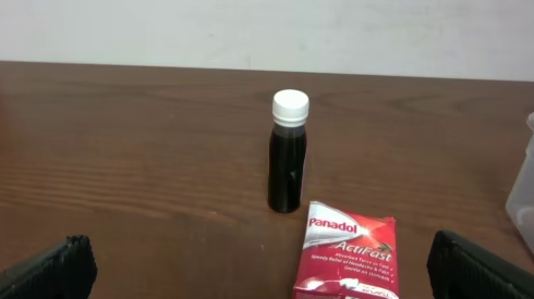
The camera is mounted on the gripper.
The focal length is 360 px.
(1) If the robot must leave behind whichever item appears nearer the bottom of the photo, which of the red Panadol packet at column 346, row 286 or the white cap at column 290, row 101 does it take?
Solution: the white cap
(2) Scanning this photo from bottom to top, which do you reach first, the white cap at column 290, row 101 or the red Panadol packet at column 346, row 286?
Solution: the red Panadol packet
